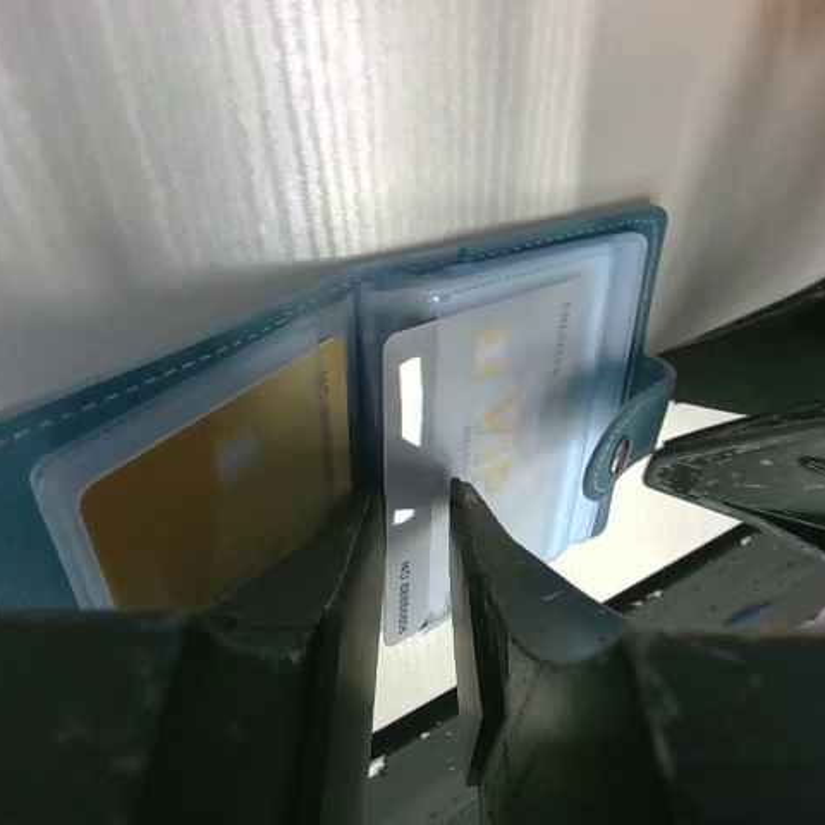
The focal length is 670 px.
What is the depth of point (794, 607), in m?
0.36
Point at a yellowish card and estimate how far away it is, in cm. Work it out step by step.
Position in the image: (232, 490)
Edges: (104, 572), (348, 424)
Size in pixels = sqrt((348 - 104)^2 + (572 - 424)^2) = 285 px
True size: about 5.0 cm
Distance from the camera = focal length * true size / size in pixels = 670 * 5.0 / 285 = 11.8 cm
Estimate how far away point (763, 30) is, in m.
0.15
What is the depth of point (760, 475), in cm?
15.3
